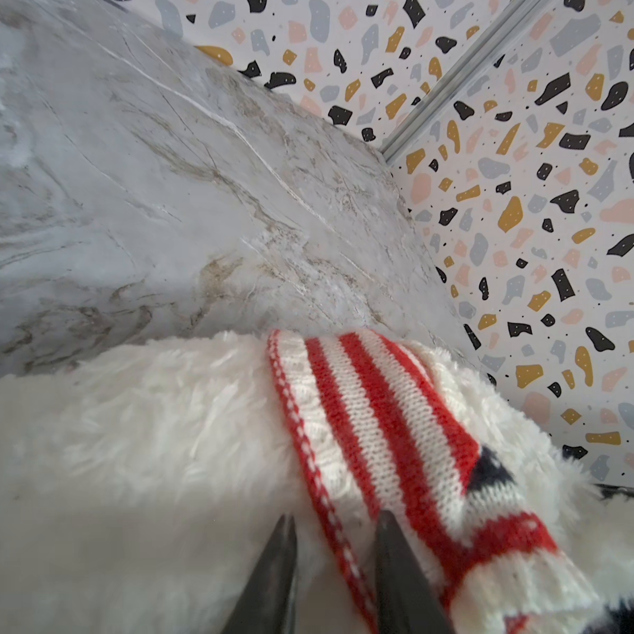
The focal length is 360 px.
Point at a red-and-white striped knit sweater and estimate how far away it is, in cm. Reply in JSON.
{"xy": [382, 443], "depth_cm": 10.8}
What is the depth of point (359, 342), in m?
0.14
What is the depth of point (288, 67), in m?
0.58
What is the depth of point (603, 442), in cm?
63.5
